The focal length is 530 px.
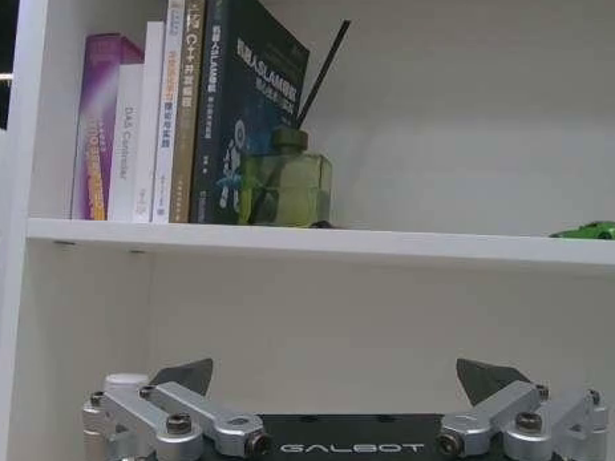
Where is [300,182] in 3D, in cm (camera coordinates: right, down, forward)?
(-0.7, -4.9, 53.4)

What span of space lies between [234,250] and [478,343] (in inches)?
12.65

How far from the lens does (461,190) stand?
624mm

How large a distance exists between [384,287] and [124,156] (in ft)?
1.084

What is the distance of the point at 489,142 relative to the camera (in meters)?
0.623

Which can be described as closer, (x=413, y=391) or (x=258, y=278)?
(x=413, y=391)

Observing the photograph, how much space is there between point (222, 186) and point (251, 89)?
0.404 ft

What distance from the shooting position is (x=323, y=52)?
0.678 meters

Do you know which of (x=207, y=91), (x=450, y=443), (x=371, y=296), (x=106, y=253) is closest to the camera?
(x=450, y=443)

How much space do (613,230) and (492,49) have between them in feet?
0.987

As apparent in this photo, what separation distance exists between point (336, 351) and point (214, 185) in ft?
0.878

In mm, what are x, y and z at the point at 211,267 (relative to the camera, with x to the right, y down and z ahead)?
(-125, 49, 678)

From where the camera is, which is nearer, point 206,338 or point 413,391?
point 413,391

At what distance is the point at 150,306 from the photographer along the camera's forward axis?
69.0 centimetres

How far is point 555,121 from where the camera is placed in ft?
1.998

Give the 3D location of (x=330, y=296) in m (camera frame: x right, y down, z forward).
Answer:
(0.028, 0.082, 0.643)

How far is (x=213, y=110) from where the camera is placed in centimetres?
50.1

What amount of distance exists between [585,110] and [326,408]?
46.8 cm

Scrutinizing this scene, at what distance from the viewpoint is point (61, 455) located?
0.525 metres

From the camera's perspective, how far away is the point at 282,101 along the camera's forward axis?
63.2cm

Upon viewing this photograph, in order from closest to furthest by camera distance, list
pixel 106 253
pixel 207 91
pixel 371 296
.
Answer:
pixel 207 91 → pixel 106 253 → pixel 371 296

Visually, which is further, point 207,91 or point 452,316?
point 452,316

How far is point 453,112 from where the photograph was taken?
2.084 feet
